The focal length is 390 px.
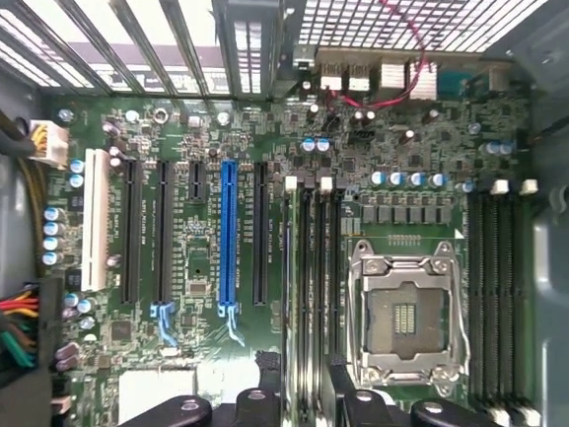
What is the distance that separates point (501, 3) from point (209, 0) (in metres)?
0.137

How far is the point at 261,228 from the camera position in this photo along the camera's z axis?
0.832 ft

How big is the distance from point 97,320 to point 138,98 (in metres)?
0.147

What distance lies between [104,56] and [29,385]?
176 mm

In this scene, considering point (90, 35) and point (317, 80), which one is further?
point (317, 80)

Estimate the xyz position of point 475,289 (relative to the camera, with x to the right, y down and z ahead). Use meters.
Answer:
(0.129, 0.051, 0.261)

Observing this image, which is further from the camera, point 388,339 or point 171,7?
point 388,339

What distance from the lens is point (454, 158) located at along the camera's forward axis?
26.7 cm

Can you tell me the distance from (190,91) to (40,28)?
90mm

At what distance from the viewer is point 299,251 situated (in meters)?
0.255

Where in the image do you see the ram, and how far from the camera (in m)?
[292, 306], 0.252 m

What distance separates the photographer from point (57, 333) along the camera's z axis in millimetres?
235

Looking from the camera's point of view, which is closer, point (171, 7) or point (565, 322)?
point (171, 7)

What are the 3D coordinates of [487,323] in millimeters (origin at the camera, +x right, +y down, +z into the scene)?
(137, 74, 259)

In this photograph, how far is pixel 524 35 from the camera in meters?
0.208

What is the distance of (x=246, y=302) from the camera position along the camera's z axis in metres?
0.252

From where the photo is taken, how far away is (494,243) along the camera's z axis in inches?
10.34

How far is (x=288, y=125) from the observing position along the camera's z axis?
261 mm
